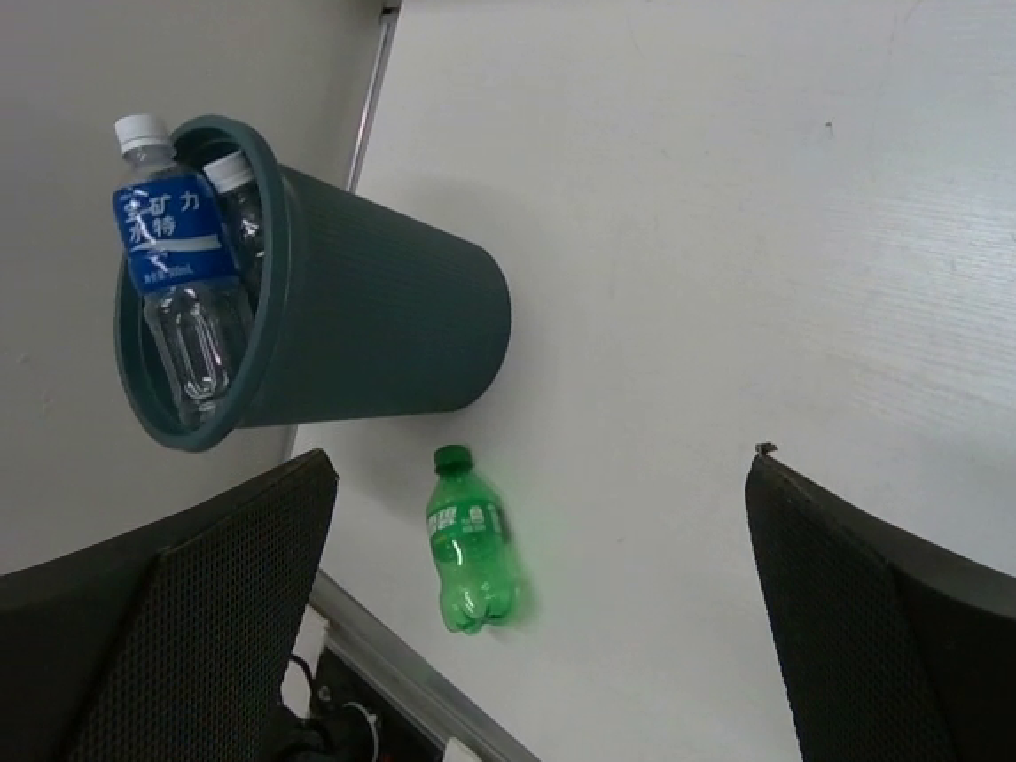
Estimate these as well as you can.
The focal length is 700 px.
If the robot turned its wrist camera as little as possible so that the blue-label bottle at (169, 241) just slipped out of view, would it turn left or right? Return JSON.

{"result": "right"}

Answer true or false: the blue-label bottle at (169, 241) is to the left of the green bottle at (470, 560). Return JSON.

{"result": "true"}

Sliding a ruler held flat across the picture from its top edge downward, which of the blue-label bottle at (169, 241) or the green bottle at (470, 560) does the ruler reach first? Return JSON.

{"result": "the blue-label bottle"}

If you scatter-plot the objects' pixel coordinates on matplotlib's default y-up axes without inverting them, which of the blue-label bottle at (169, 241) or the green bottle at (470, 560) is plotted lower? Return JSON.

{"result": "the blue-label bottle"}

